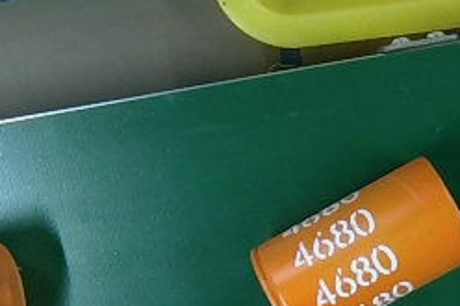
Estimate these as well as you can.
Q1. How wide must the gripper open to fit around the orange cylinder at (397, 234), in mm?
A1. 46 mm

